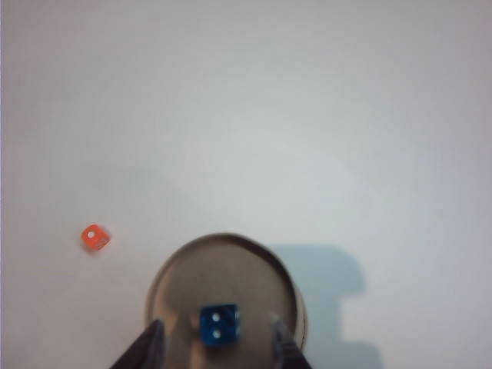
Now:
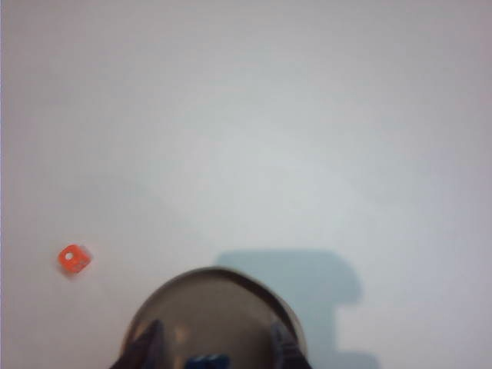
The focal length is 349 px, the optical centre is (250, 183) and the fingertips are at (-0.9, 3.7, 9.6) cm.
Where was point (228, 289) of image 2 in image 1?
[238, 253]
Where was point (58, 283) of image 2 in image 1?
[82, 258]
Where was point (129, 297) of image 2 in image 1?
[146, 270]
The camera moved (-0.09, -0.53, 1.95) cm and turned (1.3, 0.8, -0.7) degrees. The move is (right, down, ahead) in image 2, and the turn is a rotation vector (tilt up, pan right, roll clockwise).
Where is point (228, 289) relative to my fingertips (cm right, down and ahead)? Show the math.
Match in image 1: (238, 253)
Lens distortion: small
With the camera's turn undone = (238, 253) rotated by (-1.3, -0.8, 0.7) degrees = (232, 261)
Disparity in y = 261 - 289 = -28 px
Pixels from centre = 261 - 183 = 78 px
Depth = (focal length * move down - pixels from centre * move ahead) / disparity = (349 * (-0.53) - 78 * 1.95) / (-28) = (-184.97 - 152.1) / (-28) = -337.07 / (-28) = 12.0 cm
Right of the camera = (x - centre x) * depth / focal length = (228 - 250) * 12.0 / 349 = -0.8 cm
Down from the camera = (y - centre y) * depth / focal length = (289 - 183) * 12.0 / 349 = 3.6 cm
From the fingertips = (right, down, depth) - fingertips = (-0.8, 3.6, 12.0) - (-0.9, 3.7, 9.6) = (0.1, -0.1, 2.4) cm
Between the fingers? no
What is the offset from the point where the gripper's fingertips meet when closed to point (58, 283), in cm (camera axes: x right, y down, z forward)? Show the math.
Match in image 1: (82, 258)
Lens distortion: small
With the camera's turn undone = (82, 258) rotated by (-1.3, -0.8, 0.7) degrees = (74, 265)
Disparity in y = 265 - 283 = -18 px
Pixels from centre = 265 - 183 = 82 px
Depth = (focal length * move down - pixels from centre * move ahead) / disparity = (349 * (-0.53) - 82 * 1.95) / (-18) = (-184.97 - 159.9) / (-18) = -344.87 / (-18) = 19.2 cm
Right of the camera = (x - centre x) * depth / focal length = (58 - 250) * 19.2 / 349 = -10.6 cm
Down from the camera = (y - centre y) * depth / focal length = (283 - 183) * 19.2 / 349 = 5.5 cm
From the fingertips = (right, down, depth) - fingertips = (-10.6, 5.5, 19.2) - (-0.9, 3.7, 9.6) = (-9.7, 1.8, 9.6) cm
Between the fingers? no
